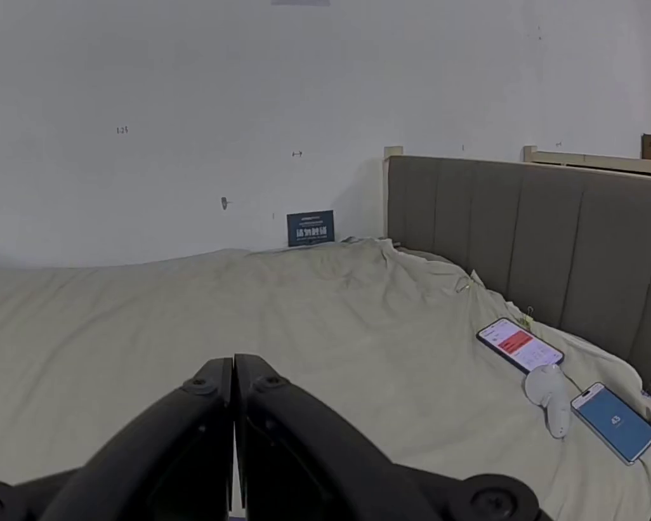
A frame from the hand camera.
| further back: point <358, 186> or point <393, 429> | point <358, 186> |
| point <493, 331> or point <149, 178> farther away | point <149, 178> |
| point <530, 13> minus point <202, 88> depth | 35 centimeters |
| viewer distance to point <263, 197> | 124 centimeters |
| real distance point <202, 88> to point <393, 429> | 112 centimeters |
